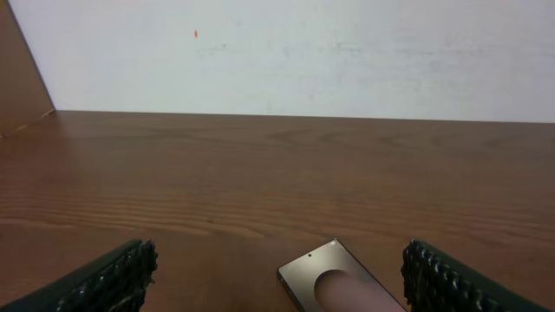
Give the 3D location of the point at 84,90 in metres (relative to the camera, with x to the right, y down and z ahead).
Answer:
(-0.425, -0.143, 0.608)

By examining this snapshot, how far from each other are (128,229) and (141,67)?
1.254 feet

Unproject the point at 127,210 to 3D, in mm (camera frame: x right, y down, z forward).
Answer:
(-193, 68, 355)

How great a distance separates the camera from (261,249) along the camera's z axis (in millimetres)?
305

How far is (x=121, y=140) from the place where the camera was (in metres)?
0.512

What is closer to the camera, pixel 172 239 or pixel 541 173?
pixel 172 239

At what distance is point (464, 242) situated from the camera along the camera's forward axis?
0.316 meters

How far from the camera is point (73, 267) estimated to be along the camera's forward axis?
282 mm

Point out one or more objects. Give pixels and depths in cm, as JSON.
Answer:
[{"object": "white wall", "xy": [286, 52], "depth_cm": 55.1}]

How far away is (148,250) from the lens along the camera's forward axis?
0.097 metres

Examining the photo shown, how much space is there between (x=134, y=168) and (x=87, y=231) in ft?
0.431

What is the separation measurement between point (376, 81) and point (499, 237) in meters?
0.357

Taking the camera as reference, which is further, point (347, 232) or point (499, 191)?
point (499, 191)

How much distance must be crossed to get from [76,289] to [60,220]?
13.88 inches

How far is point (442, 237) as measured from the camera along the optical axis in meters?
0.322

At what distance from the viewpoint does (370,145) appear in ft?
1.678

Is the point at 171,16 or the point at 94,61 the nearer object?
the point at 171,16

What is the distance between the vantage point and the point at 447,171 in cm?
44.2
